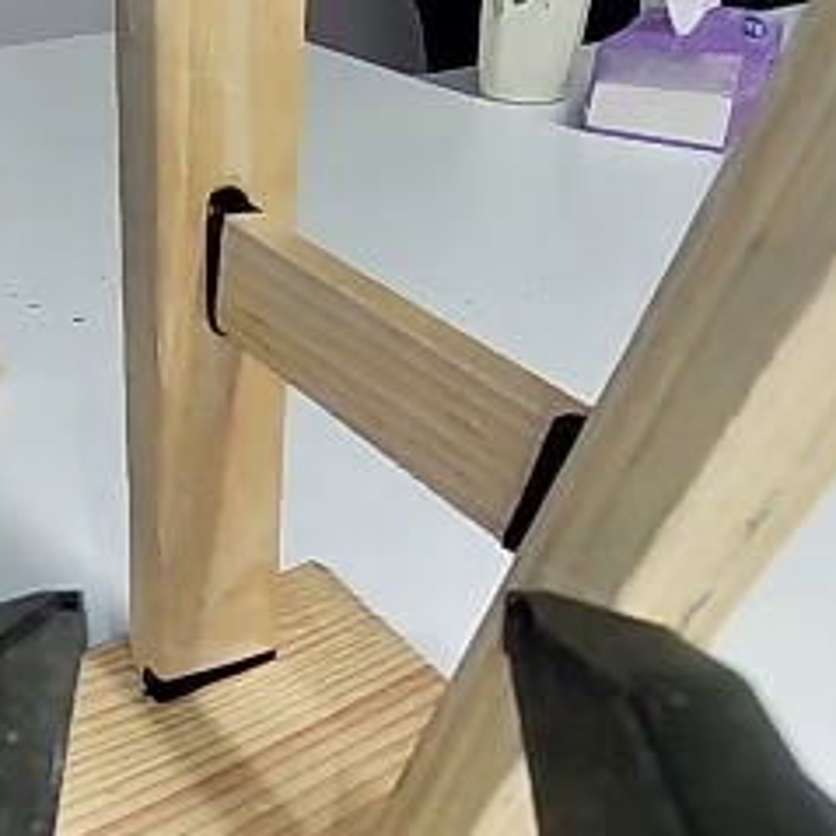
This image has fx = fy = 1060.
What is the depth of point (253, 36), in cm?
20.2
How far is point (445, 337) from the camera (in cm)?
17.4
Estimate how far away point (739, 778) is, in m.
0.068
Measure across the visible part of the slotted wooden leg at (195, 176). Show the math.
True span: about 3.4 cm
Edges: (124, 176), (295, 176)
Apparent span = 295 - 124 = 171 px
